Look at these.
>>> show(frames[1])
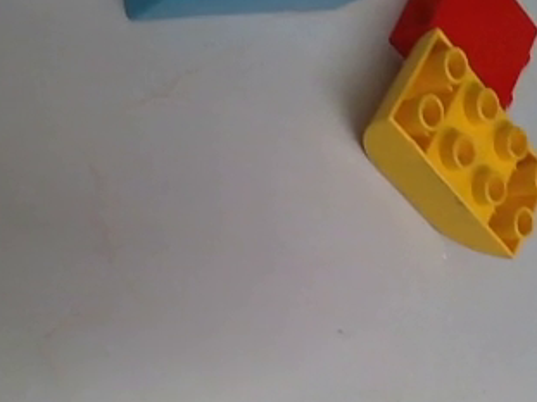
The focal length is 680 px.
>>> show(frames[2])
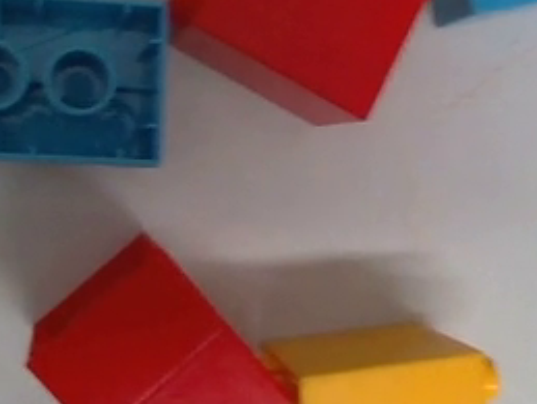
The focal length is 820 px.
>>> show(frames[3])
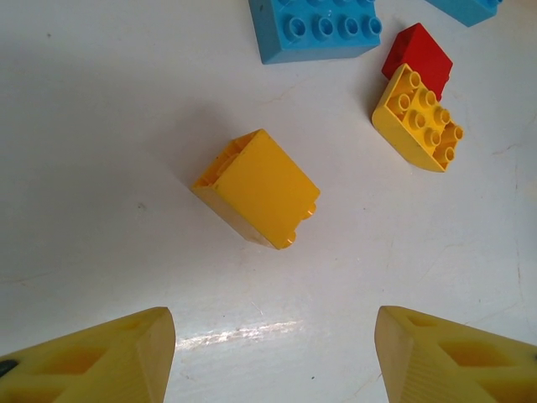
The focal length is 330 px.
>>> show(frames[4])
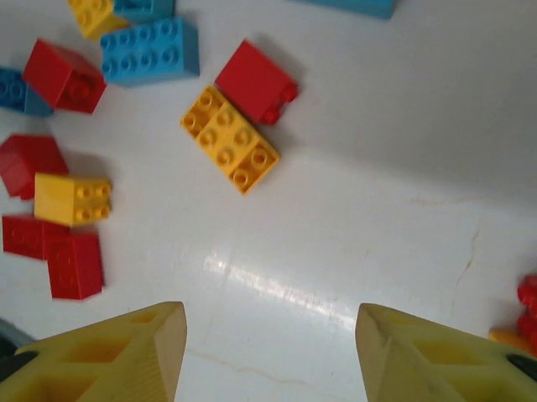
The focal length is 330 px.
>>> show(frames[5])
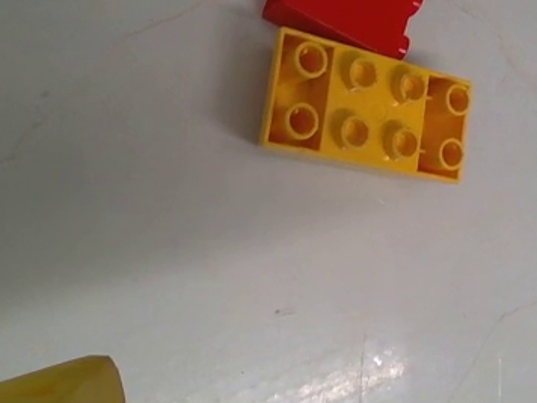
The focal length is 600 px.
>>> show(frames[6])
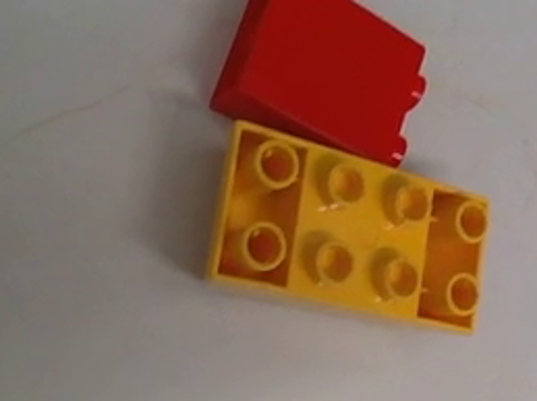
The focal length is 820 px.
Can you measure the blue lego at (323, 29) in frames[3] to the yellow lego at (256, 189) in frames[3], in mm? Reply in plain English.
The distance from the blue lego at (323, 29) in frames[3] to the yellow lego at (256, 189) in frames[3] is 88 mm.

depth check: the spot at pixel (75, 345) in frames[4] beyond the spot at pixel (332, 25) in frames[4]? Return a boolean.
false

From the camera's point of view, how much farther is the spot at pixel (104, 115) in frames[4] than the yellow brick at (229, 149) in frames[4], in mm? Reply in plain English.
The distance from the camera to the spot at pixel (104, 115) in frames[4] exceeds that to the yellow brick at (229, 149) in frames[4] by 55 mm.

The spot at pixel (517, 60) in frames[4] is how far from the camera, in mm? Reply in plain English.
The spot at pixel (517, 60) in frames[4] lies at roughly 157 mm from the camera.

